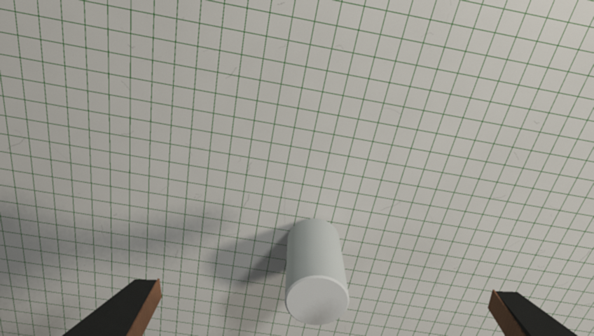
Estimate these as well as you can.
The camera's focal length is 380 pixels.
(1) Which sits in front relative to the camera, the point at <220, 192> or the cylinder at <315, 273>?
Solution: the cylinder at <315, 273>
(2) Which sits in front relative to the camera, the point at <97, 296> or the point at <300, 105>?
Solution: the point at <300, 105>
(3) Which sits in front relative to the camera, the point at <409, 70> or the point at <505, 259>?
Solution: the point at <409, 70>
